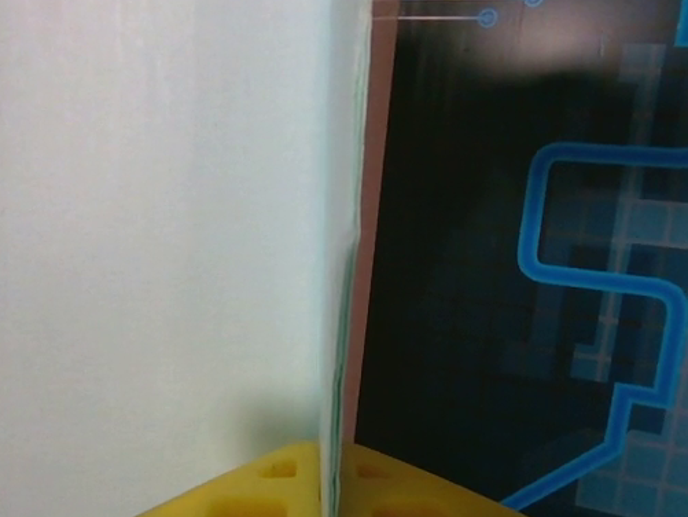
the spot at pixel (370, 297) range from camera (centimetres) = 57.2
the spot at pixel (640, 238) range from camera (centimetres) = 50.1
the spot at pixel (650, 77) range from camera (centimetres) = 48.7
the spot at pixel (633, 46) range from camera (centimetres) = 48.8
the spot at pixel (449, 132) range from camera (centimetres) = 53.6
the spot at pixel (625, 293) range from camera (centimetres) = 50.8
